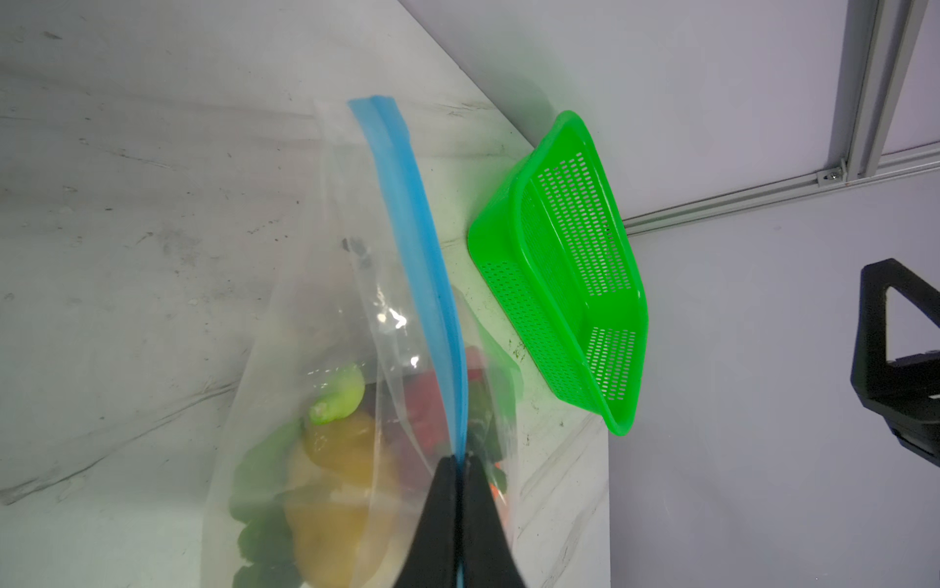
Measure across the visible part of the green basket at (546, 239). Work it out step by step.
Real span ≈ 33.7 cm
Opposite edges: (519, 162), (617, 434)
Span in the image = √((617 - 519)² + (434 - 162)²) = 289 px
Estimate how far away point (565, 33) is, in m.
0.402
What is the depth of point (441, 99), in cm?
39.4
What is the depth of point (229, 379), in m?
0.216
